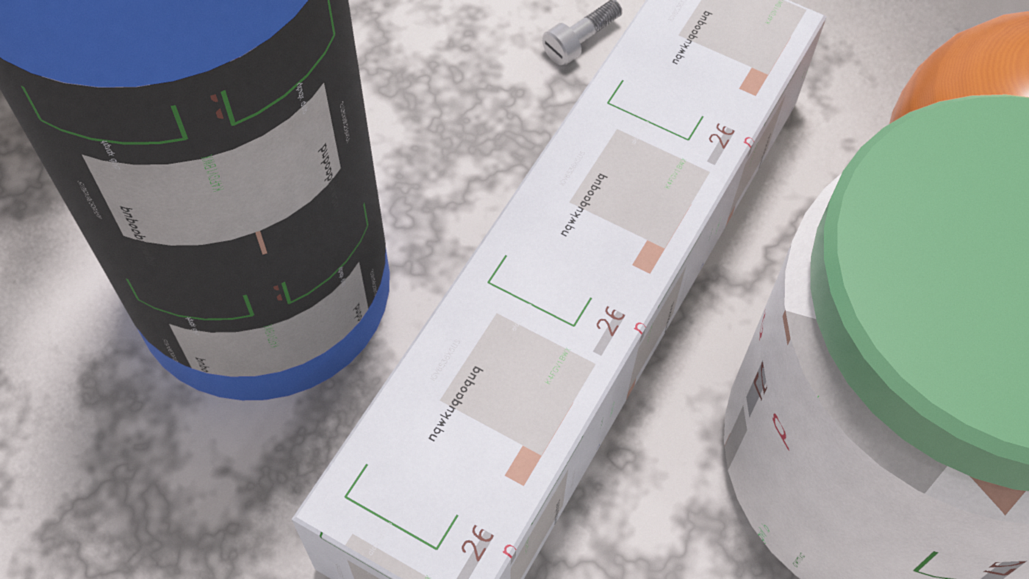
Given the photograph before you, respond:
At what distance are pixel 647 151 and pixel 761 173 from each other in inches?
2.29

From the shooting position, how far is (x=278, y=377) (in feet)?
0.992

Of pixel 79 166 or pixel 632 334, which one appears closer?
pixel 79 166

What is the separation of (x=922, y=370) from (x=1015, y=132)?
0.186ft

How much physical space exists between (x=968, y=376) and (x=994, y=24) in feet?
0.420

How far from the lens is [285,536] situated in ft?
0.969

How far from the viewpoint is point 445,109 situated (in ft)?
1.171

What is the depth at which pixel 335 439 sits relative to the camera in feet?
1.009

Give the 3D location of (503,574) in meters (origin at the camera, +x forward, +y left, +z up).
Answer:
(0.254, 0.002, -0.059)

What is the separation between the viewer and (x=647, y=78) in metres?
0.314

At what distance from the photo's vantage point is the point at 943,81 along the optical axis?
29.6cm

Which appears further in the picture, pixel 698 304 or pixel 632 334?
pixel 698 304

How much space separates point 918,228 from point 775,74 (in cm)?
10.2

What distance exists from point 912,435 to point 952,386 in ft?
0.039

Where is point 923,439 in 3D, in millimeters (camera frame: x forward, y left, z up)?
(214, -71, -26)

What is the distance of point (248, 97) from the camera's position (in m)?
0.212

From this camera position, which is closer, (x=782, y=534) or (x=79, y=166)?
(x=79, y=166)

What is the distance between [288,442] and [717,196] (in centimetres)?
12.3

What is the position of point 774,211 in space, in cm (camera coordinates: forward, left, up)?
(34.2, -7.2, 2.2)

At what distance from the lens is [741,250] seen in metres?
0.335

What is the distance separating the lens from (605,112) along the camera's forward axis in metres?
0.309

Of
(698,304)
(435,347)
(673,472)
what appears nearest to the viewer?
(435,347)

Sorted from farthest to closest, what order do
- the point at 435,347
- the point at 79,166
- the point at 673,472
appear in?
the point at 673,472, the point at 435,347, the point at 79,166
